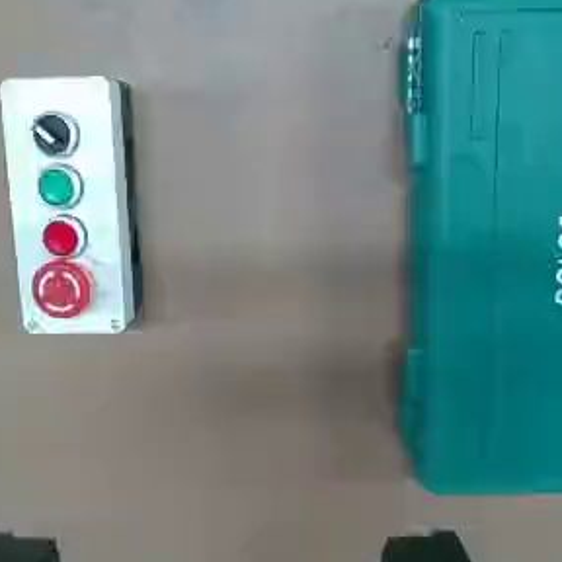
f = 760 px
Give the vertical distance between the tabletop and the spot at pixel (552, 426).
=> 71 mm
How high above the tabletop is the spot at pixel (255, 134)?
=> 0 mm
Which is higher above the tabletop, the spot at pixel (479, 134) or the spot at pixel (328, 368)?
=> the spot at pixel (479, 134)
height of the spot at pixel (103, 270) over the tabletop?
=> 68 mm
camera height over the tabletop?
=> 562 mm
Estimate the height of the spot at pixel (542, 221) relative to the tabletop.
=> 69 mm
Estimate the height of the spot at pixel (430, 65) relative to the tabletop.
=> 62 mm
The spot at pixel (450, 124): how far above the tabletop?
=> 69 mm
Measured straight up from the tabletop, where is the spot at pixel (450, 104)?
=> 69 mm
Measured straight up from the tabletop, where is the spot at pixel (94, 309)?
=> 70 mm
